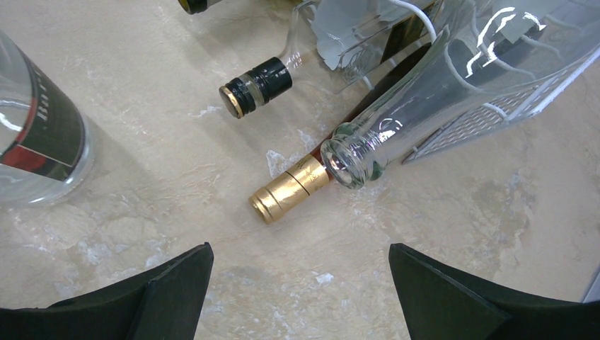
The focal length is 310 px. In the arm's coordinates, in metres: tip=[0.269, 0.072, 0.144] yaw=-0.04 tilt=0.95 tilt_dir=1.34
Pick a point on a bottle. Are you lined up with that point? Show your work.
Bottle: at (47, 151)
Where the gripper would land if lowered vertically: (263, 242)
Gap right in the picture: about -0.139 m
Gap up in the picture: about 0.056 m
Picture right, in the arm's axes = (cos(yaw), sin(yaw)) = (cos(-0.04), sin(-0.04)) = (0.999, -0.040)
Picture up, in the arm's axes = (-sin(yaw), cos(yaw)) = (0.040, 0.999)
Move = gap right * picture right + gap up * picture up = -0.139 * (0.999, -0.040) + 0.056 * (0.040, 0.999) = (-0.137, 0.062) m
Goal = tip + move = (0.269, 0.072) + (-0.137, 0.062) = (0.132, 0.134) m
Length of the move = sqrt((-0.137)^2 + 0.062^2) = 0.150 m
Lined up (within 0.02 m)? 0.150 >= 0.02, so no
